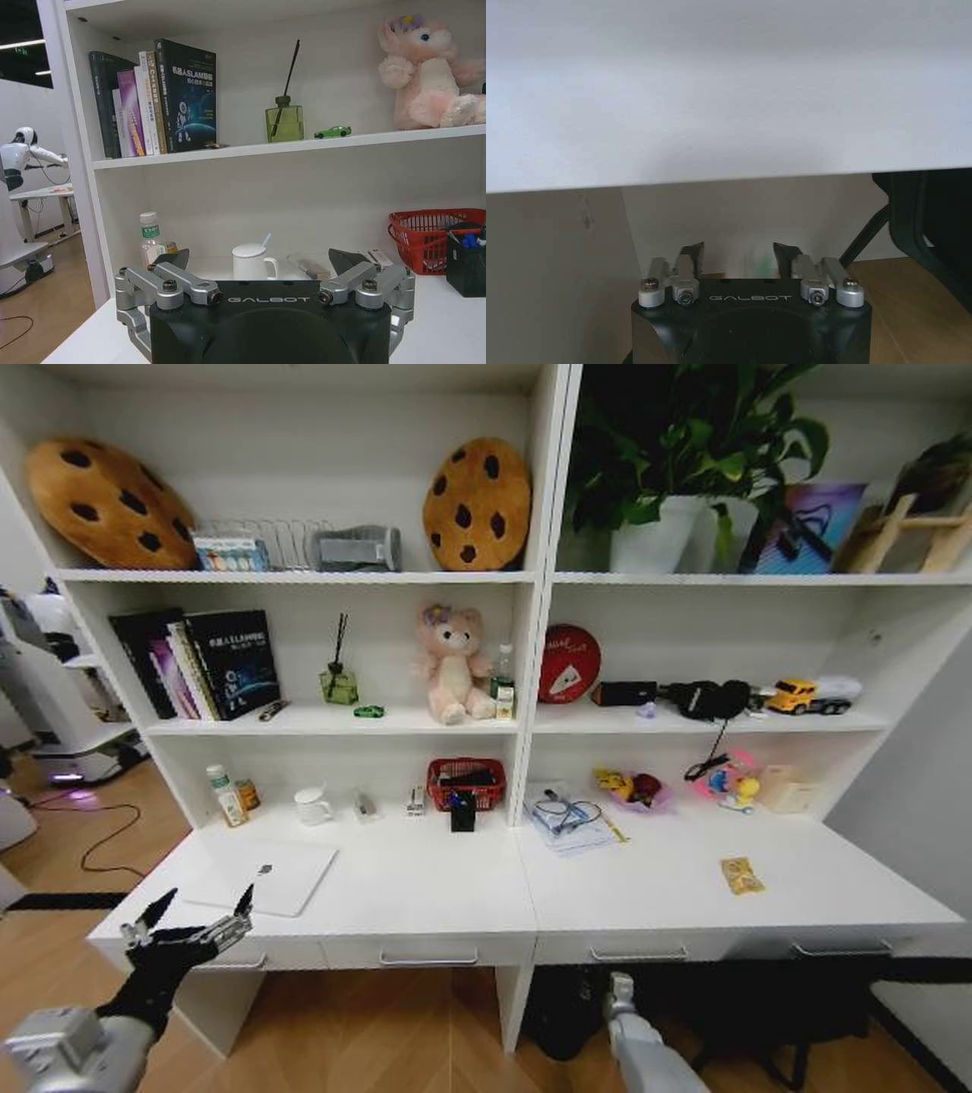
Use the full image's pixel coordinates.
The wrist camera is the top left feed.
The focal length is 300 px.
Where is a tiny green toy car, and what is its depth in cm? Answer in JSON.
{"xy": [333, 133], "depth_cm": 26.5}
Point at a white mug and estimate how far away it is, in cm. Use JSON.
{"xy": [251, 262], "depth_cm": 27.0}
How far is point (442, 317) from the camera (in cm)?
21.5
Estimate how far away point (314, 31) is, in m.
0.308
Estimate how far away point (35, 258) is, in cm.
111.3
